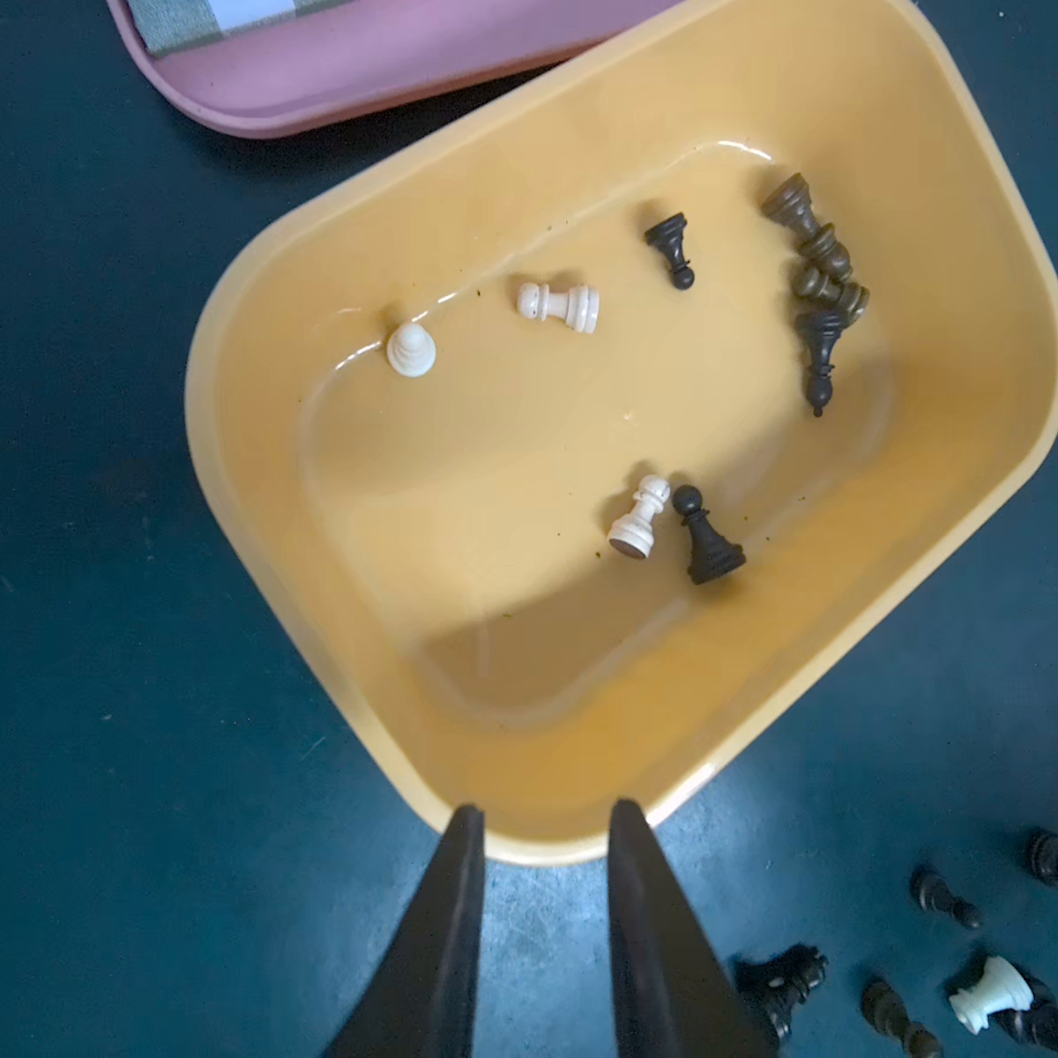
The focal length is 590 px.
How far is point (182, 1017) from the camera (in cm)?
17.9
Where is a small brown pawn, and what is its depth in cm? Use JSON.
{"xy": [719, 556], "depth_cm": 20.6}
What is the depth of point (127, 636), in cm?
17.9
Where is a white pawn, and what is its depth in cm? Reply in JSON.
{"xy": [572, 306], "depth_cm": 20.5}
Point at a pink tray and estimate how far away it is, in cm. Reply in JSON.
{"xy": [361, 56], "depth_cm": 19.5}
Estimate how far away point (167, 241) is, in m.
0.185
